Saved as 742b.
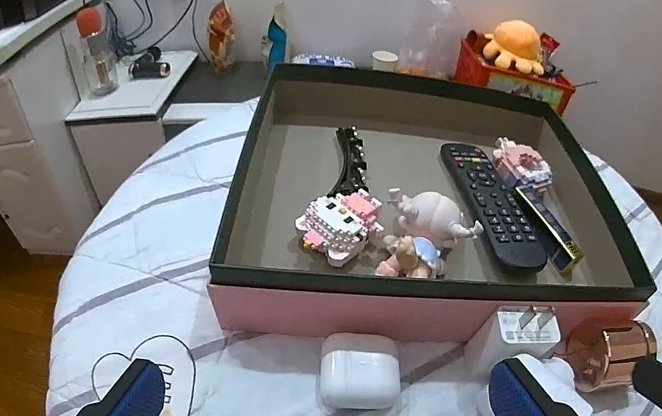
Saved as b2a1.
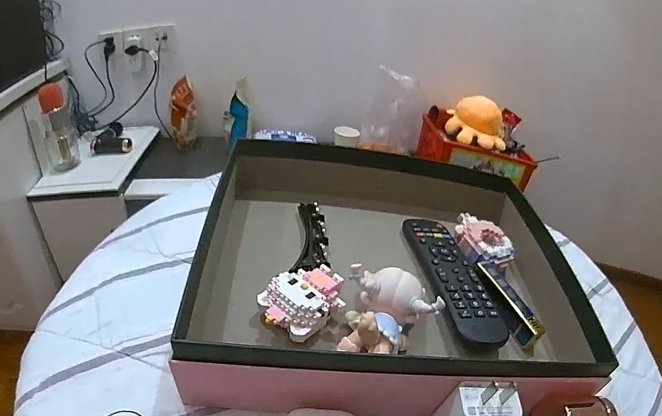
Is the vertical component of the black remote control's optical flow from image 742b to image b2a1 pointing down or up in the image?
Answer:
down
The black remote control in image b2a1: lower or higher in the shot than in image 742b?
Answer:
lower
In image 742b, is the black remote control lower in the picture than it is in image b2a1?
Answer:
no
